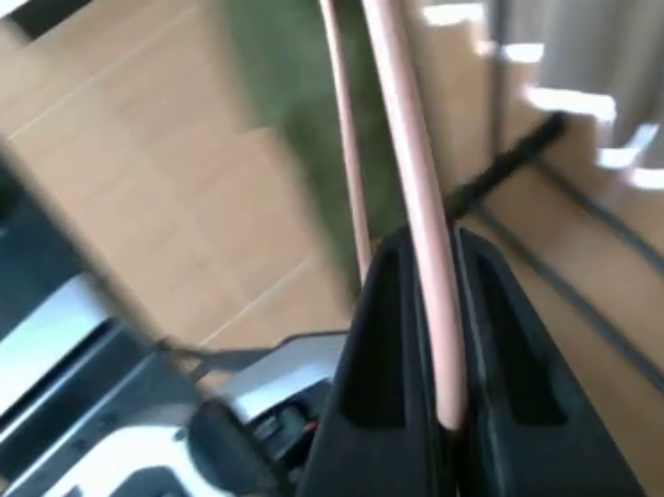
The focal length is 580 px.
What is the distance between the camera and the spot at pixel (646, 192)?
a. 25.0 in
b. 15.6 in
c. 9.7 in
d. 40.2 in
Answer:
d
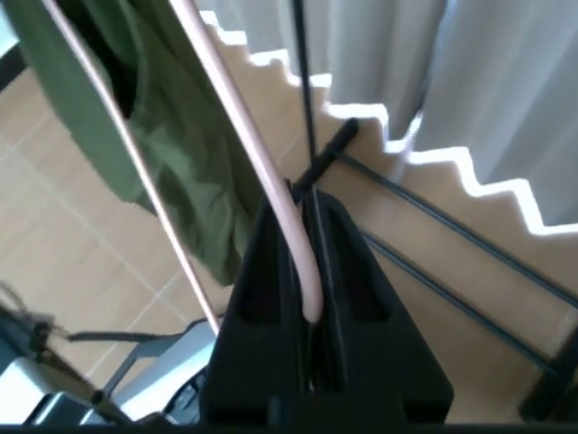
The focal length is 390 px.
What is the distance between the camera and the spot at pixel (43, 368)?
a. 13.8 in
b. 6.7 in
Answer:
a
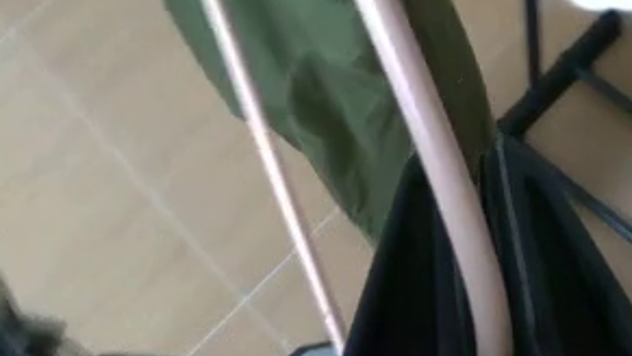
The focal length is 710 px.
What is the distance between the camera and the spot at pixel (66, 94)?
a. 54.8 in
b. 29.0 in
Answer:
a
